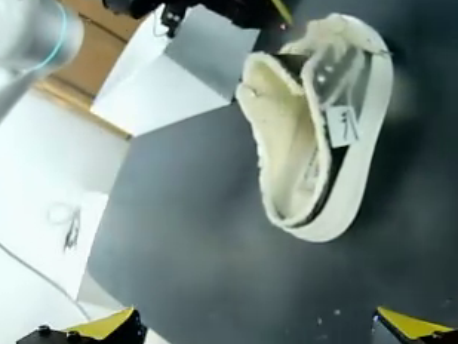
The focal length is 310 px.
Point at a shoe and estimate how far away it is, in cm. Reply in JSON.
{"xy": [313, 98], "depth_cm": 22.9}
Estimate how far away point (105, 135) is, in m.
1.455
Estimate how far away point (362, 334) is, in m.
0.222
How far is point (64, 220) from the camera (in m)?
1.350
